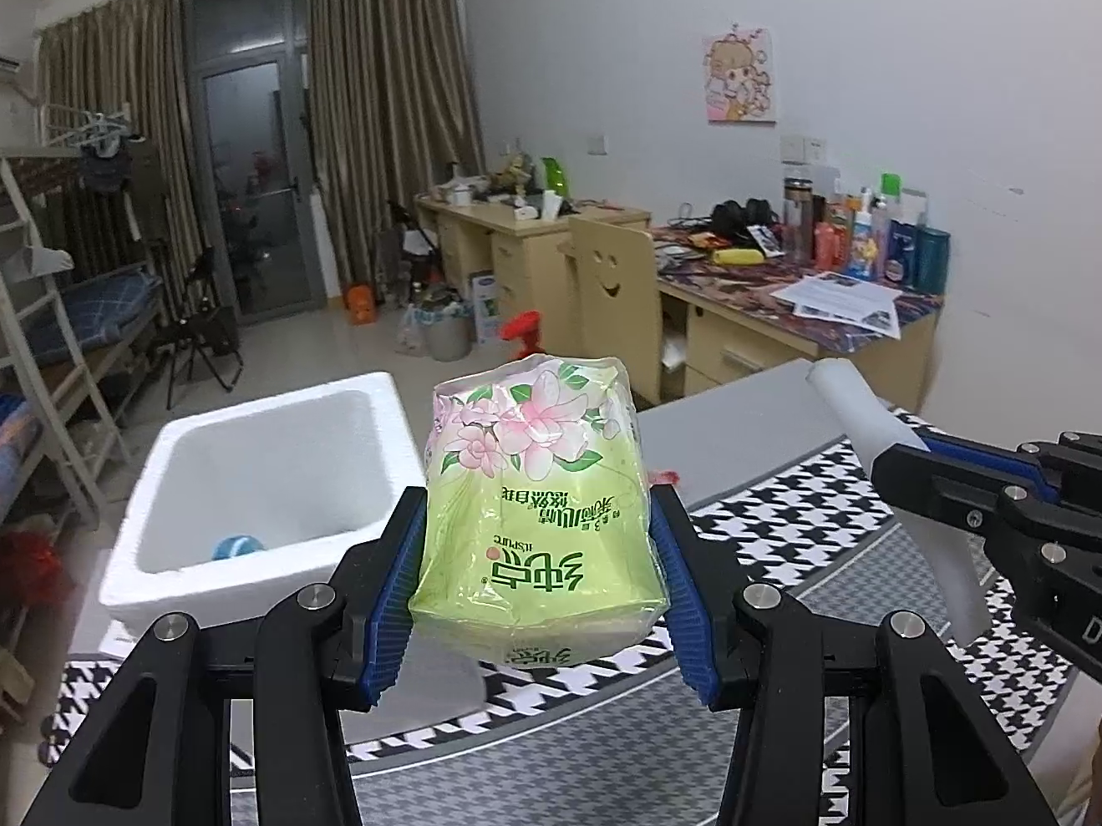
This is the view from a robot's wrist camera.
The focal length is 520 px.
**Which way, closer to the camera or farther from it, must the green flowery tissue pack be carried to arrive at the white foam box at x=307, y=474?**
Farther

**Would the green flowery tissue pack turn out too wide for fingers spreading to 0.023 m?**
Yes

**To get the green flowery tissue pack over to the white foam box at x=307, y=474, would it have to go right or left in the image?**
Left

